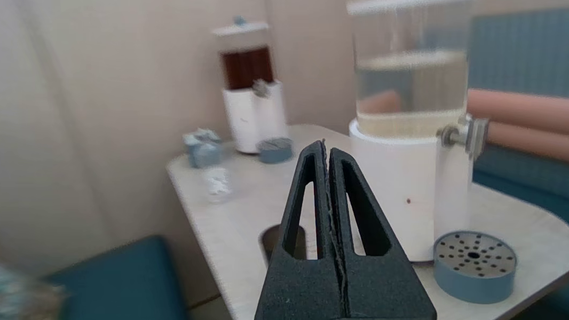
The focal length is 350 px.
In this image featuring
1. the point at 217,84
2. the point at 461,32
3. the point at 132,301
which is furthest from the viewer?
the point at 217,84

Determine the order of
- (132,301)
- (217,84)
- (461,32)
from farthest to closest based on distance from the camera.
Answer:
(217,84)
(132,301)
(461,32)

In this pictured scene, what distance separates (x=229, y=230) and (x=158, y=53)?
80.3 centimetres

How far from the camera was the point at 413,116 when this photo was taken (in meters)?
0.521

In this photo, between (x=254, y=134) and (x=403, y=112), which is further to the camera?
(x=254, y=134)

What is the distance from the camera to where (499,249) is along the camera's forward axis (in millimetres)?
539

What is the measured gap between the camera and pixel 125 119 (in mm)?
1304

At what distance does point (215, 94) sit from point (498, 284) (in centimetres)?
120.2

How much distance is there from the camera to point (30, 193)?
1.227 meters

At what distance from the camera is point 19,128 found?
1161mm

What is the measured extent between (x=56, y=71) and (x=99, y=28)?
0.651ft

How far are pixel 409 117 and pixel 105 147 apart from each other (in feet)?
3.773

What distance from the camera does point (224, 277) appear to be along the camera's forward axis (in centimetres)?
66.0

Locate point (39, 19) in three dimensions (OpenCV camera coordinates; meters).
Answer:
(-0.768, -0.441, 1.109)

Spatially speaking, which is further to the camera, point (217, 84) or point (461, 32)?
point (217, 84)

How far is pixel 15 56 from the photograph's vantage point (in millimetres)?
1107

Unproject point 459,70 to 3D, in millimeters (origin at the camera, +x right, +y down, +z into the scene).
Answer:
(258, -131, 504)

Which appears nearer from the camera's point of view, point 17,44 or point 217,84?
point 17,44

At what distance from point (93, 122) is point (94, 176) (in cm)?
20.2

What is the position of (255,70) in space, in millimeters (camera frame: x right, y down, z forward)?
(-98, -310, 1218)

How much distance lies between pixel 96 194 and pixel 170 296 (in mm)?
530

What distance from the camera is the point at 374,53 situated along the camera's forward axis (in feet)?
1.704

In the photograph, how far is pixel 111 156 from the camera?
4.315ft
